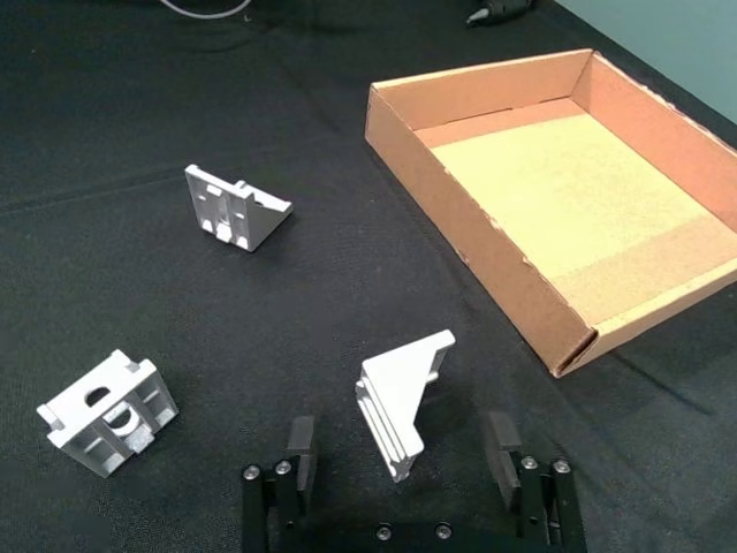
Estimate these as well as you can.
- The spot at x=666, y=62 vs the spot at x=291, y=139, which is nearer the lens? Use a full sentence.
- Between the spot at x=291, y=139 and the spot at x=666, y=62, the nearer to the camera turns out to be the spot at x=291, y=139.
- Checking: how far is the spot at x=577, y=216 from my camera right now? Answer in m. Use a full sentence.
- The spot at x=577, y=216 lies at roughly 0.291 metres from the camera.
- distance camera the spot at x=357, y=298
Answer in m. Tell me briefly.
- The depth at the spot at x=357, y=298 is 0.232 metres.
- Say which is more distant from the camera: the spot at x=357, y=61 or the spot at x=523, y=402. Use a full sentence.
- Between the spot at x=357, y=61 and the spot at x=523, y=402, the object deeper in the scene is the spot at x=357, y=61.
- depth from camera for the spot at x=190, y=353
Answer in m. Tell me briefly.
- The depth at the spot at x=190, y=353 is 0.203 metres.
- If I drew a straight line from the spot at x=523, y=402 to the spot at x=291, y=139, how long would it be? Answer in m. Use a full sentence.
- A string stretched from the spot at x=523, y=402 to the spot at x=291, y=139 would measure 0.216 metres.
